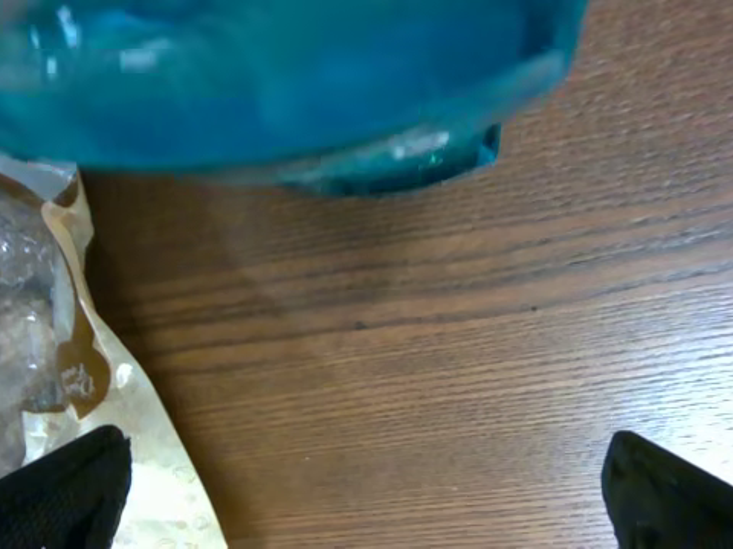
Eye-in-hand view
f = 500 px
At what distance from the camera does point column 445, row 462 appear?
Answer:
17.3 cm.
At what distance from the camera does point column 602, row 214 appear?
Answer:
15.2 cm.
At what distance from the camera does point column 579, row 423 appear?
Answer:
16.3 cm.
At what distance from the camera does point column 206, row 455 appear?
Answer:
18.8 cm.
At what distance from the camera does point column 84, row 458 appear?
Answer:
8.1 cm.
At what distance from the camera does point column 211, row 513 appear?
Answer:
15.0 cm.
